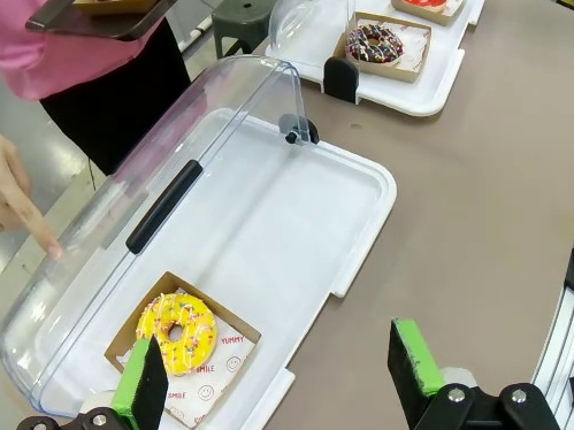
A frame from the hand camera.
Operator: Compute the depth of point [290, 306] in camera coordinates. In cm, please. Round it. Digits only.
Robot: 48
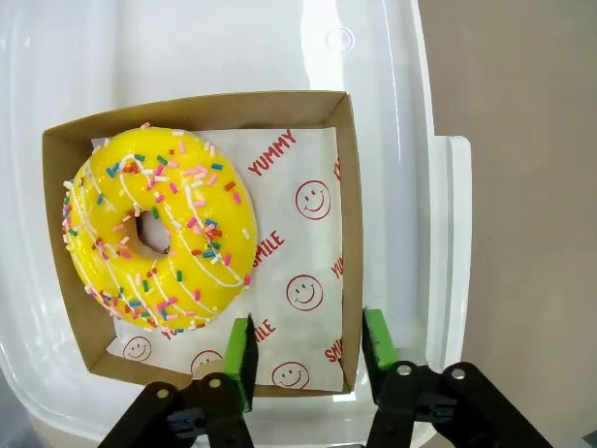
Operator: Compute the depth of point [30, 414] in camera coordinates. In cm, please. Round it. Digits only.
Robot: 21
